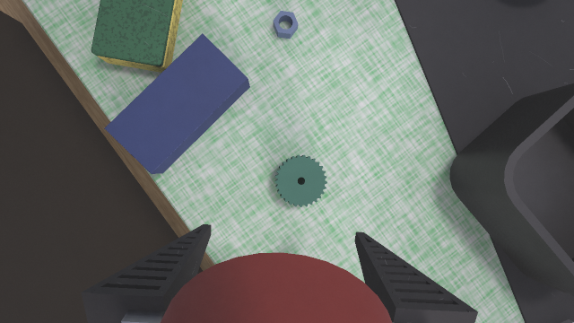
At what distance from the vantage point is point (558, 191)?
278 millimetres

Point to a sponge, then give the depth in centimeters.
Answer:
(137, 32), 24.4 centimeters

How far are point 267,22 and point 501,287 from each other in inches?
12.67

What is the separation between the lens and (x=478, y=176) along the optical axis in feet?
0.782

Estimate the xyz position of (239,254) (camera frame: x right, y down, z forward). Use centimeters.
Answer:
(-4.2, 8.1, 26.8)

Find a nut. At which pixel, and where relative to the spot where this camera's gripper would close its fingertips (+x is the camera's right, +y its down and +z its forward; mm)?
[286,18], offset (2, -166, 100)

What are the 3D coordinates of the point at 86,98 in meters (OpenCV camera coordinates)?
(-0.559, -0.176, 0.850)

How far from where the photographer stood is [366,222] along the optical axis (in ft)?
0.900

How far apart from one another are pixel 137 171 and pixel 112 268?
381mm

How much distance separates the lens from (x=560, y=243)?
0.277 meters

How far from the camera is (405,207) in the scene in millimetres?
276

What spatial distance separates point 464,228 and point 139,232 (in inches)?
25.31

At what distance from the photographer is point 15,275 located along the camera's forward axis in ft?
1.193

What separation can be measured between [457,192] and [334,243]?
11.9 centimetres

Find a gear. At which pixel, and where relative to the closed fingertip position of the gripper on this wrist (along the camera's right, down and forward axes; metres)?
(309,184), offset (0.021, -0.021, 0.081)

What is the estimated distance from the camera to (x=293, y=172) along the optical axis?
250 mm

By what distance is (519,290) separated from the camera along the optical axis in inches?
10.92

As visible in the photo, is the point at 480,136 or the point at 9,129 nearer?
the point at 480,136

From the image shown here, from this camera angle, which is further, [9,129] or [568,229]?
[9,129]

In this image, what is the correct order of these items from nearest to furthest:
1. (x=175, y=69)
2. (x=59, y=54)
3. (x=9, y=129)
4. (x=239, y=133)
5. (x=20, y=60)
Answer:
(x=175, y=69) < (x=239, y=133) < (x=9, y=129) < (x=20, y=60) < (x=59, y=54)

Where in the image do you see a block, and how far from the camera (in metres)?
(178, 106), 0.241 metres
